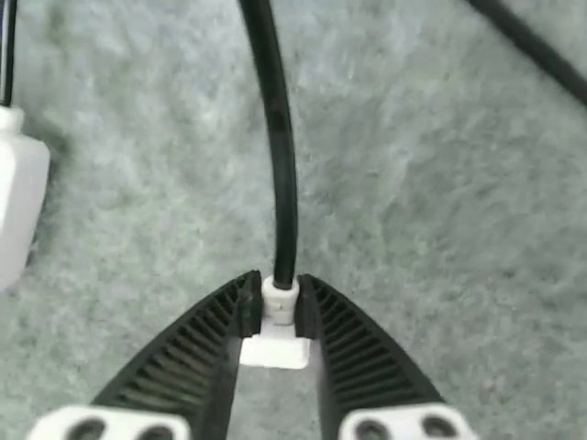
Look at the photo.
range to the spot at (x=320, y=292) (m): 0.120
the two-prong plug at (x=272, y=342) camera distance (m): 0.125
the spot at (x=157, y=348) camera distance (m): 0.091
